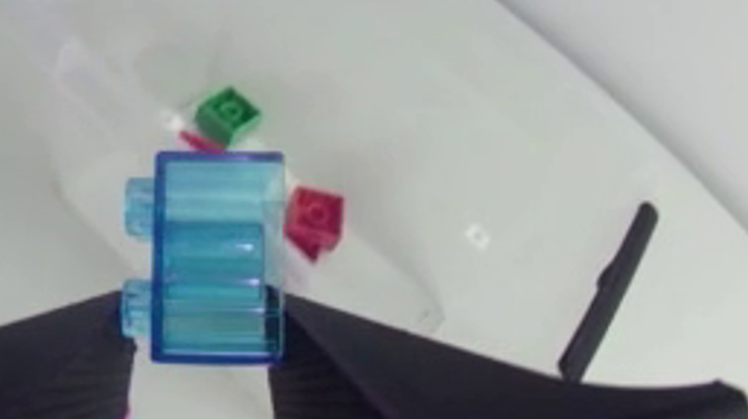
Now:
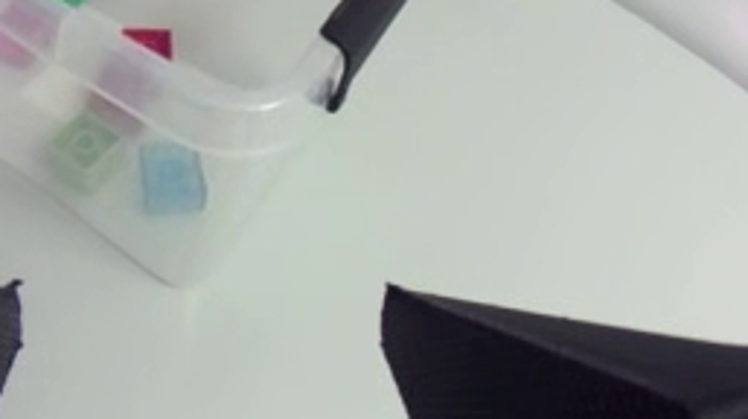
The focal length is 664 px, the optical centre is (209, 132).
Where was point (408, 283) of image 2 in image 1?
out of view
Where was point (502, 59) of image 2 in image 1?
hidden
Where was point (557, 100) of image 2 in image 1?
[655, 306]
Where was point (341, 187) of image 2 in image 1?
hidden
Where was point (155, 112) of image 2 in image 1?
hidden
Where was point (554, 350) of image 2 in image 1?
on the gripper
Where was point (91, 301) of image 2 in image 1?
out of view
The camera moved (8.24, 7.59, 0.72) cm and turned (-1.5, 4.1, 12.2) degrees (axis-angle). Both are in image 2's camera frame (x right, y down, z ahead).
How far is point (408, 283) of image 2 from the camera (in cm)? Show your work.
In image 1: out of view, so can't triangulate
Depth ~ 34.5 cm
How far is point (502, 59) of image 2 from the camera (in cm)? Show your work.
In image 1: hidden, so can't triangulate
Depth ~ 46.5 cm
